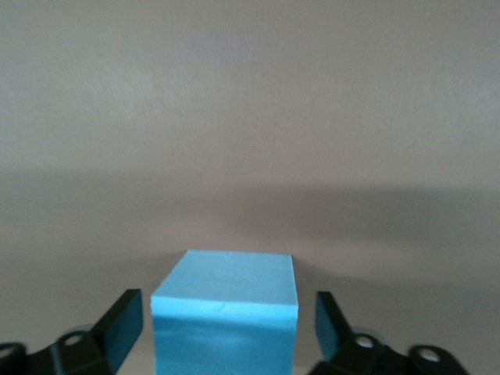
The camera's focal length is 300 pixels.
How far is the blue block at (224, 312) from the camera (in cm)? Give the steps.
Actual size: about 6.0 cm
Edges: (151, 312), (298, 312)
Apparent size = 298 - 151 = 147 px
Depth = focal length * actual size / apparent size = 300 * 6.0 / 147 = 12.2 cm
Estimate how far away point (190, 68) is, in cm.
16.6
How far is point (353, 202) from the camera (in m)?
0.170
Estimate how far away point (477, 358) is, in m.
0.178
